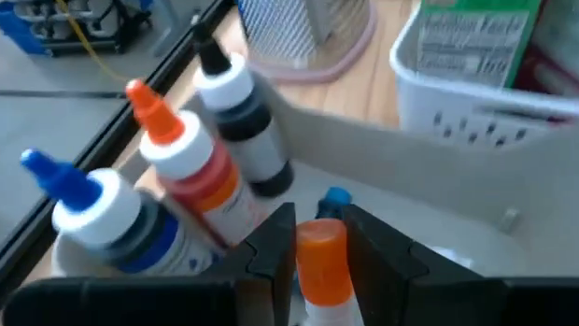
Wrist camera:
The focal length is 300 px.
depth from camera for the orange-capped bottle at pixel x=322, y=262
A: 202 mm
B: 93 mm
B
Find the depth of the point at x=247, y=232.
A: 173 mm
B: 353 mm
A
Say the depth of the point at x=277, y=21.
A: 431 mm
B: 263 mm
B
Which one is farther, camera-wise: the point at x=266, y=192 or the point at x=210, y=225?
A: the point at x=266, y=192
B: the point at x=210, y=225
A
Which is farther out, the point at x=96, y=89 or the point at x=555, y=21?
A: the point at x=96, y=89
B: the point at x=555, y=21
A
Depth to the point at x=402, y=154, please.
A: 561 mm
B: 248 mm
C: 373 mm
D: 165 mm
D
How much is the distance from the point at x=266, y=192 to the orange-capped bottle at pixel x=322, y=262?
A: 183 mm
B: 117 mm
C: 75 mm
B
